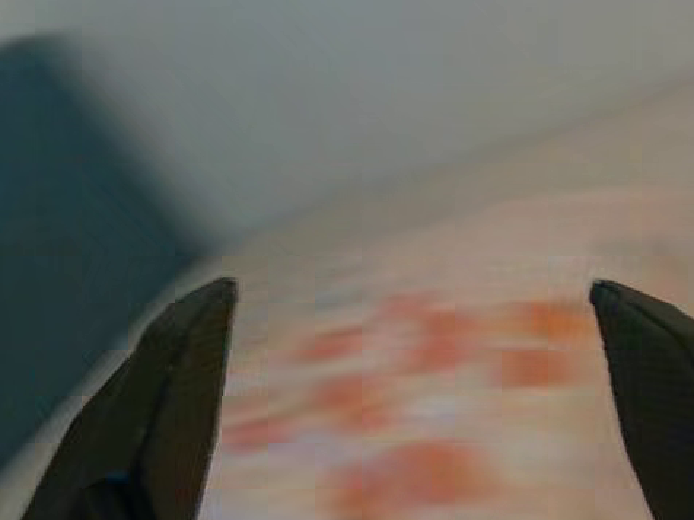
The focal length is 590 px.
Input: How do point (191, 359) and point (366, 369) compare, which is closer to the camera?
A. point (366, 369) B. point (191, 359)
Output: B.
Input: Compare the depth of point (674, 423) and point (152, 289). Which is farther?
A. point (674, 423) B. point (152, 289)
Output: B.
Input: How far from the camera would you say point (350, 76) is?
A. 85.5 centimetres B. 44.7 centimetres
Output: A.
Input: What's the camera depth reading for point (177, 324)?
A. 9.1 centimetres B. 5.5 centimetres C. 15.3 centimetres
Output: A.
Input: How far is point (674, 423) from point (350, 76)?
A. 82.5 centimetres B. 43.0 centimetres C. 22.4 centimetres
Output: A.
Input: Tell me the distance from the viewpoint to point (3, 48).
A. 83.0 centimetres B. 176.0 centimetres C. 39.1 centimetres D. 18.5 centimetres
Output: A.
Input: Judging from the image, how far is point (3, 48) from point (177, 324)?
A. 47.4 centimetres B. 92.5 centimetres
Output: B.
